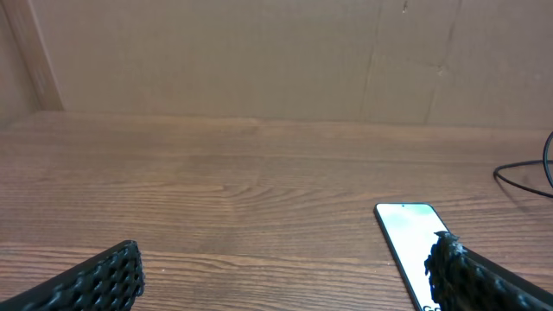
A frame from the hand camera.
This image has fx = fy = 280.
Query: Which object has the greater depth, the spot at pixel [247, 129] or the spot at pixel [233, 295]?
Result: spot at pixel [247, 129]
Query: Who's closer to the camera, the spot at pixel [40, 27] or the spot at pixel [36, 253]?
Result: spot at pixel [36, 253]
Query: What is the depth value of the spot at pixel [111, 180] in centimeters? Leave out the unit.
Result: 41.1
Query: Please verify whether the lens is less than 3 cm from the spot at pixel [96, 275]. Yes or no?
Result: no
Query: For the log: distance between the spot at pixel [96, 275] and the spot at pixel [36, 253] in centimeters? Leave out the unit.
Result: 31.7
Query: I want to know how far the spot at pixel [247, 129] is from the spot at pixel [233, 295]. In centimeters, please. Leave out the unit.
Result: 36.3
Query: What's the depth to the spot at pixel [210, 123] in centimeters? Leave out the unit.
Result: 59.3
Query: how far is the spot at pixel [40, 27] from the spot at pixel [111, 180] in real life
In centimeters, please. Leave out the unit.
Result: 39.4
